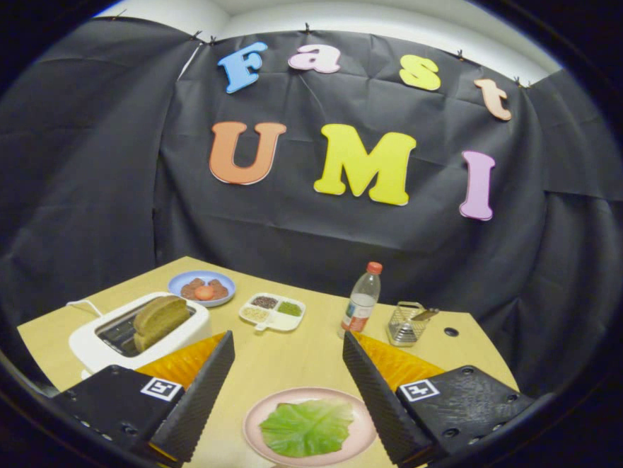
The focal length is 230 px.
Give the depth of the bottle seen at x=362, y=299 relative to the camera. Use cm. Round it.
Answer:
Somewhere near 48 cm.
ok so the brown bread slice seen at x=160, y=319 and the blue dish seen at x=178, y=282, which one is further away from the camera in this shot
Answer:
The blue dish.
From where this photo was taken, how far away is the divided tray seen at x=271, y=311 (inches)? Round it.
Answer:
Around 22 in.
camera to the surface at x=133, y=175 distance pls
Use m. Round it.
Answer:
Its depth is about 0.72 m.
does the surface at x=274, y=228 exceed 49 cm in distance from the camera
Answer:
yes
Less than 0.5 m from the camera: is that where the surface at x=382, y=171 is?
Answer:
no
